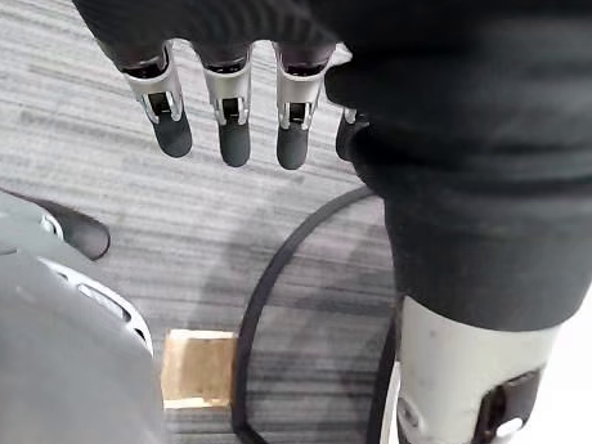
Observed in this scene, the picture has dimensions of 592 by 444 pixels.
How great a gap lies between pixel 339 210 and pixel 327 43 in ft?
1.903

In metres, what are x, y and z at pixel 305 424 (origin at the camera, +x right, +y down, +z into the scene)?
(0.016, 0.331, 0.611)

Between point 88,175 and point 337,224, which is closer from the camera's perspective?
point 88,175

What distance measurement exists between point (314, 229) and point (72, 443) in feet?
1.853

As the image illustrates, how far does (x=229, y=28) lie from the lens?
3.53 inches

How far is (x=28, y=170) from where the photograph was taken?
1.693ft

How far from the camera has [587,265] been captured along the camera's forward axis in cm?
6.3

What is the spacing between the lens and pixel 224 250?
606mm

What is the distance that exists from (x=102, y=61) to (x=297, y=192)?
0.350 metres

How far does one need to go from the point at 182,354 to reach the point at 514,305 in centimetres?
57.0

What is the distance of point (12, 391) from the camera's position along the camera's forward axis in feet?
0.364

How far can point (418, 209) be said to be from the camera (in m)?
0.064

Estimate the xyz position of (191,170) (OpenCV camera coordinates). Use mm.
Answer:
(-163, -79, 602)

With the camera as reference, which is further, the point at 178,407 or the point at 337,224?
the point at 337,224

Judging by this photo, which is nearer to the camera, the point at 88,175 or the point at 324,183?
the point at 88,175

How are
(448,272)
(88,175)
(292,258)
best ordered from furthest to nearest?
(292,258)
(88,175)
(448,272)

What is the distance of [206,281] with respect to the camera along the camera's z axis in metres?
0.589

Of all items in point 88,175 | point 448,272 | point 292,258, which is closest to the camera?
point 448,272

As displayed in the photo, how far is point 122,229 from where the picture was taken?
21.71 inches

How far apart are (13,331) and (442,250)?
145 mm

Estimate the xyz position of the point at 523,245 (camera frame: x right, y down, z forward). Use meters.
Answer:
(0.034, 0.004, 0.060)

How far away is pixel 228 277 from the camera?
603 mm

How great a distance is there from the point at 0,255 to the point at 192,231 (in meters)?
0.417
